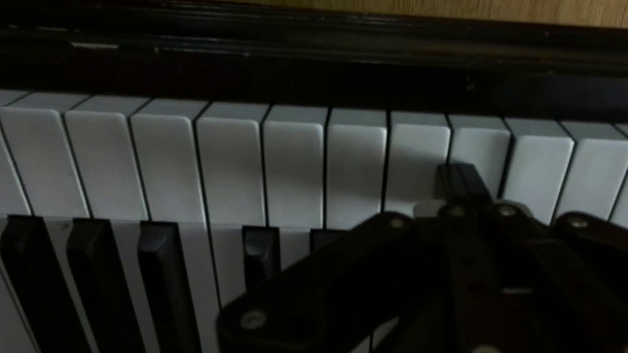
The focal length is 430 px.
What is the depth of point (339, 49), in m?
0.168
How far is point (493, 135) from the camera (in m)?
0.162
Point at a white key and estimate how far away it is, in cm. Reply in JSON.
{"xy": [542, 145], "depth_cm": 16.1}
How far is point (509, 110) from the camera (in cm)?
17.4
